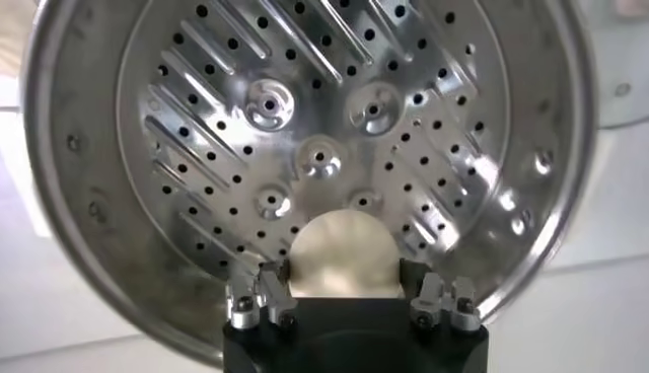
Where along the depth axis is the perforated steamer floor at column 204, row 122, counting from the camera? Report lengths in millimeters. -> 233
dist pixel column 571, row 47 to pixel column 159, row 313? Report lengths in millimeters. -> 276
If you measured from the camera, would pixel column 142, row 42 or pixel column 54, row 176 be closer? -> pixel column 54, row 176
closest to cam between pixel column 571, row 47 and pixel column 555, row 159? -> pixel column 571, row 47
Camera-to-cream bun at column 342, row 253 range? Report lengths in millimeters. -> 231
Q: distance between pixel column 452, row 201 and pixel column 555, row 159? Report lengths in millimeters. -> 81
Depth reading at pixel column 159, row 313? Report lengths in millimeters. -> 215
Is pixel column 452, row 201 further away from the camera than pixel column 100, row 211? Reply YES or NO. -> YES
